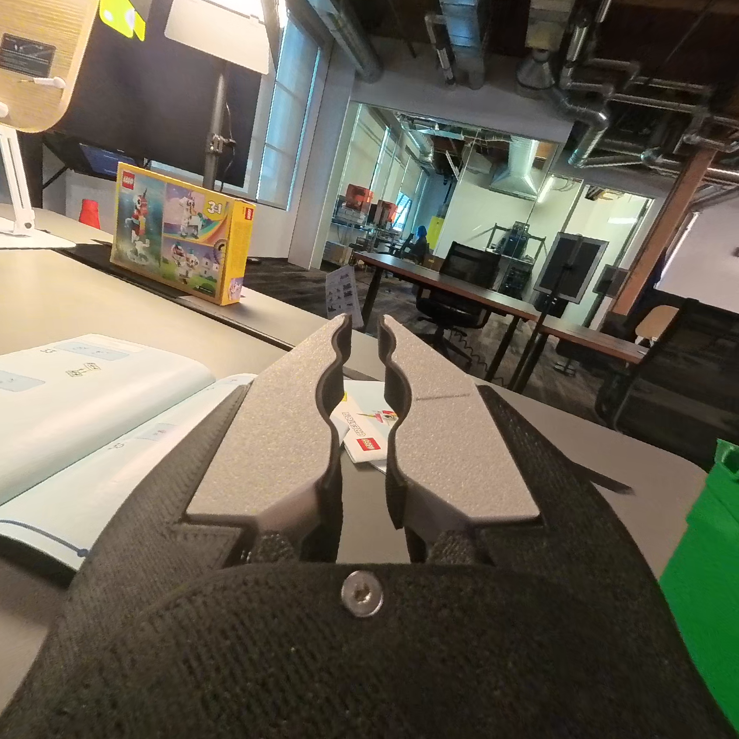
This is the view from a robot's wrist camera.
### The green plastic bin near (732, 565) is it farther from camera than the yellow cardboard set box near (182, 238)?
no

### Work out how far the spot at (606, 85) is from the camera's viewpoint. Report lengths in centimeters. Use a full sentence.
The camera sees the spot at (606, 85) at a depth of 343.3 centimeters.

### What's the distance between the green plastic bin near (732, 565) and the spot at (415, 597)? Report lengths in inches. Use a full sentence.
The estimated distance from the spot at (415, 597) to the green plastic bin near (732, 565) is 8.3 inches.

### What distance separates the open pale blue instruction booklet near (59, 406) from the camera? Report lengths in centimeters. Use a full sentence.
The distance between the lens and the open pale blue instruction booklet near (59, 406) is 20.8 centimeters.

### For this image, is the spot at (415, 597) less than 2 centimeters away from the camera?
no

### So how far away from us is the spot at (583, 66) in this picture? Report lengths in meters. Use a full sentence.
The range from the camera to the spot at (583, 66) is 3.462 meters.

